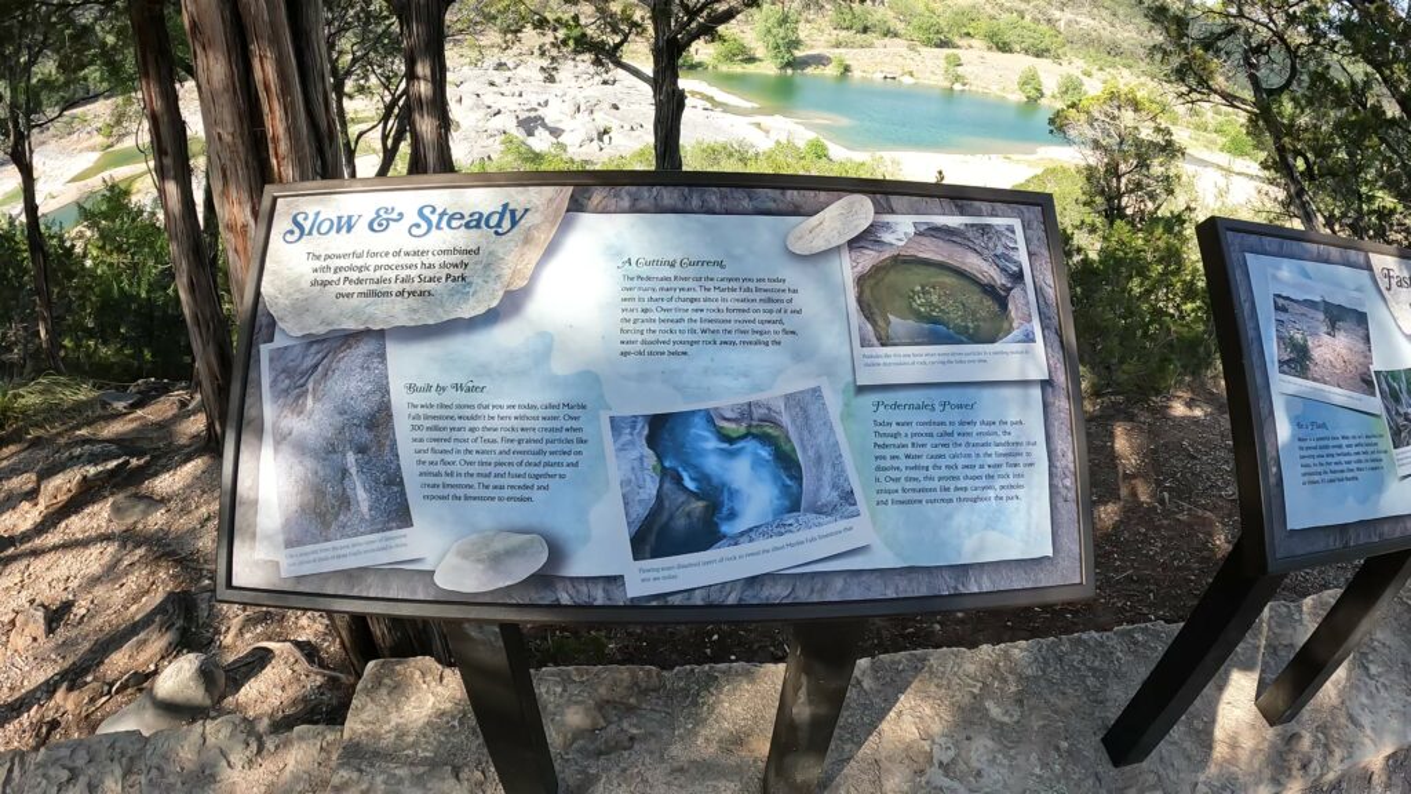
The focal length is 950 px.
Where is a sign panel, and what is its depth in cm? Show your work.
Location: (651, 400)
Edges: (241, 400), (1074, 400)
Apparent size = 1074 - 241 = 833 px
Actual size ~ 92.1 cm
Distance from the camera = focal length * actual size / apparent size = 950 * 92.1 / 833 = 105.0 cm
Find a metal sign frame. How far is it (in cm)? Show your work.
Location: (626, 609)
Edges: (230, 418), (1076, 411)
Apparent size = sqrt((1076 - 230)**2 + (418 - 411)**2) = 846 px
Actual size ~ 93.9 cm
Distance from the camera = focal length * actual size / apparent size = 950 * 93.9 / 846 = 105.4 cm
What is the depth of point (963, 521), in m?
1.065
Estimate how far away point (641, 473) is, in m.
1.024
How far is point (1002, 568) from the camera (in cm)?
107.3
